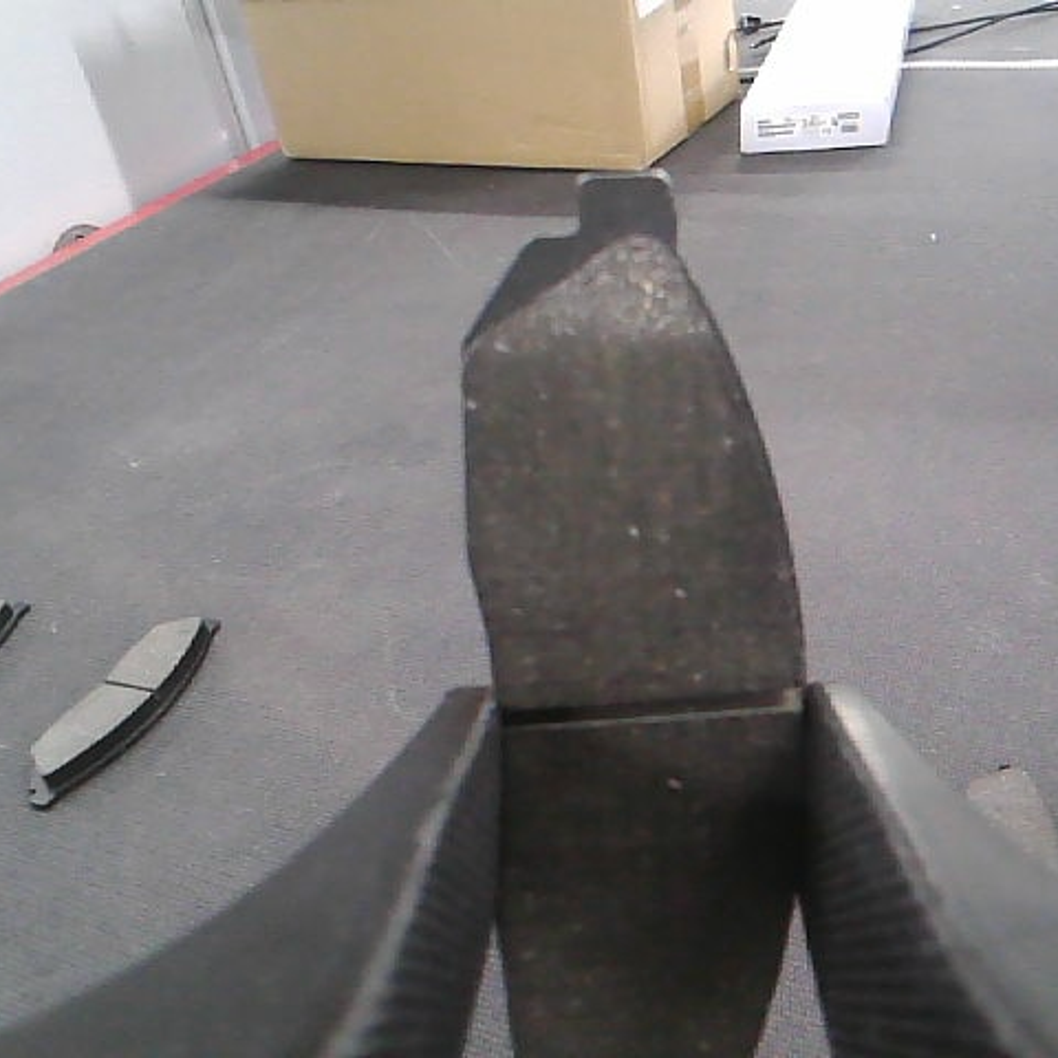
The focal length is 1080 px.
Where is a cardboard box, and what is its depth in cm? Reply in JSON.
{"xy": [463, 82], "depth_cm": 107.6}
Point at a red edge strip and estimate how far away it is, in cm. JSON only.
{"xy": [203, 181], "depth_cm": 123.0}
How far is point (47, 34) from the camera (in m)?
1.072
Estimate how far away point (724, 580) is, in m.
0.119
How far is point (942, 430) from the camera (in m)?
0.615
